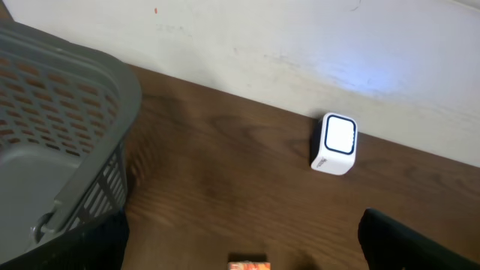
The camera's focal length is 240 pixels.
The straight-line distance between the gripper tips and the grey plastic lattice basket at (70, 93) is 0.337 m.
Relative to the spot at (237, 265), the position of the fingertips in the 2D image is higher.
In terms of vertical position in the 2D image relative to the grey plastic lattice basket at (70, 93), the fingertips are further down.
